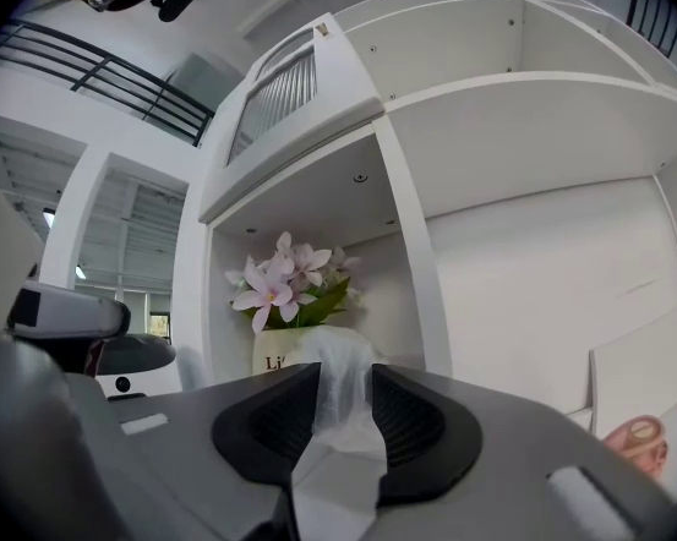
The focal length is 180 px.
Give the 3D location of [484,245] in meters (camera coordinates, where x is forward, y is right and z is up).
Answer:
(0.270, 0.257, 0.044)

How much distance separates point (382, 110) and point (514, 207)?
1.016 feet

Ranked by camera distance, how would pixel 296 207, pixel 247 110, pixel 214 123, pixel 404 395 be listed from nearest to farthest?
pixel 404 395 < pixel 296 207 < pixel 247 110 < pixel 214 123

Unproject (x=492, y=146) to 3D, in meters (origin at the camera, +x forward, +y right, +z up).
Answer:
(0.147, 0.175, 0.144)

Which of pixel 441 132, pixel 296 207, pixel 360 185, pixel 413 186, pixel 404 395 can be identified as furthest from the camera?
pixel 296 207

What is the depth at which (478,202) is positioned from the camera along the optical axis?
269mm

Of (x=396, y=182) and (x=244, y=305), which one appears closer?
(x=396, y=182)

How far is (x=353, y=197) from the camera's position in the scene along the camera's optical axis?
0.722 ft

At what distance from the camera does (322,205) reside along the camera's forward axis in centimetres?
23.0

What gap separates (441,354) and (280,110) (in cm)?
30.8

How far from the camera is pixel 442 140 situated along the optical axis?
150mm

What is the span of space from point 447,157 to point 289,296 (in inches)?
9.03

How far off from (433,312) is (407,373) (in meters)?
0.04

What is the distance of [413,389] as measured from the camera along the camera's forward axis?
66 mm

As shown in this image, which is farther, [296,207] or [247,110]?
[247,110]

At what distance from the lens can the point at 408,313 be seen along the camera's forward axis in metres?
0.31

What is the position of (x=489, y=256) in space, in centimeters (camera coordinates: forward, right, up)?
(26.4, 26.1, 2.4)

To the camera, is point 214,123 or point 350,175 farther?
point 214,123

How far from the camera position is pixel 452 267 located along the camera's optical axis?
29.5 cm

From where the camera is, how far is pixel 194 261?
2.940 feet

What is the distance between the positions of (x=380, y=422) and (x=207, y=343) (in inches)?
9.34

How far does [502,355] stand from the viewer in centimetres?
22.8

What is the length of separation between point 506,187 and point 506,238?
88 mm
